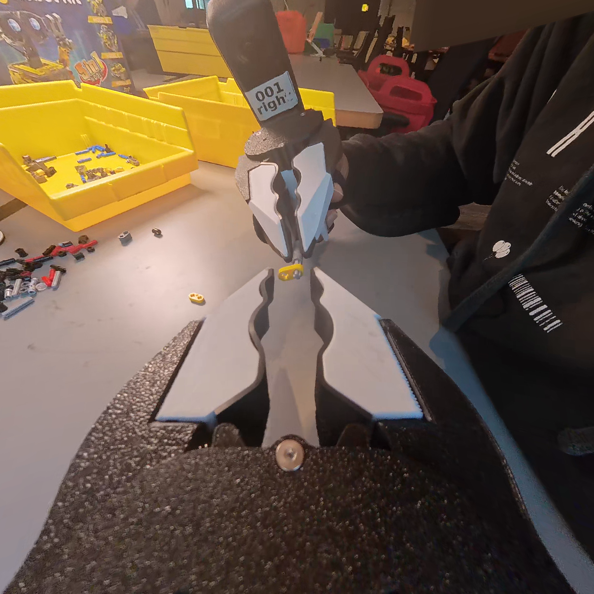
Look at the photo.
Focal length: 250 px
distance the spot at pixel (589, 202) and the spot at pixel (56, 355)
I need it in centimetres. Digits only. 39.0
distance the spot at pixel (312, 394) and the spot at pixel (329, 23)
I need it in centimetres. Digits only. 488.9
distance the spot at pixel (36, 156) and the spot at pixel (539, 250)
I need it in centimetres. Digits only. 70.6
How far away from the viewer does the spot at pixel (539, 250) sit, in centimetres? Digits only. 16.4
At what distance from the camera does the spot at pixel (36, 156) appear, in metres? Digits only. 0.435
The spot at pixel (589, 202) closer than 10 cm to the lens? nope
